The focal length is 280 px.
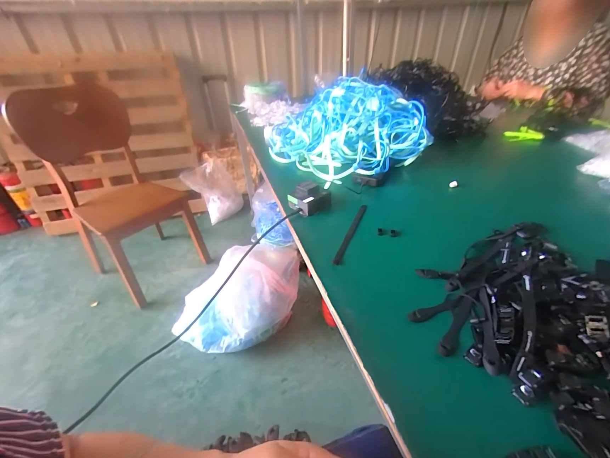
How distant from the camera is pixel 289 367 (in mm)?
1086

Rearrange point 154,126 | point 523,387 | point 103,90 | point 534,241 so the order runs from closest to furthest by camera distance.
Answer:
point 523,387
point 534,241
point 103,90
point 154,126

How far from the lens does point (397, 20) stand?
181.8 cm

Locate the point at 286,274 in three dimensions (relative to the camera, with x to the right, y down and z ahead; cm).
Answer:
(-8.0, 20.2, 123.1)

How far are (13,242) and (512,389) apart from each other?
262.6 centimetres

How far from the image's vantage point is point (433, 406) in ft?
1.054

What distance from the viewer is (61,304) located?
1329 mm

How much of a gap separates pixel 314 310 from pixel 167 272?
88.6 cm

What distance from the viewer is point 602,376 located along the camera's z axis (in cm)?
31.3

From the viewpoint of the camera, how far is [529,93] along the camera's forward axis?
4.369ft

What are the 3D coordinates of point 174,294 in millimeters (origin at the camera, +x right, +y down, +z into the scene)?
(-687, 345, 1465)

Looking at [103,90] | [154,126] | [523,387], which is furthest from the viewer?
[154,126]

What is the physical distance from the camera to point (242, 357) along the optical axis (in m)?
1.121

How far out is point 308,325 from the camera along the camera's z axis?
1229 mm

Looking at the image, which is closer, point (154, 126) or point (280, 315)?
point (280, 315)

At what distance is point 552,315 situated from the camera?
0.358 metres

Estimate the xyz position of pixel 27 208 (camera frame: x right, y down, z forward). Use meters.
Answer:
(-1.886, -0.138, 1.897)

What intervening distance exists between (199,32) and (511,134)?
2.386 m

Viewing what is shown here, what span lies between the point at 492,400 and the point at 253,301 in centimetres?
88.1

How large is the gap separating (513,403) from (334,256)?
297mm

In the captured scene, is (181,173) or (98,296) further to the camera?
(181,173)

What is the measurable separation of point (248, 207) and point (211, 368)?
1.223 meters

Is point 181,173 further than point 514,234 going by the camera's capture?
Yes
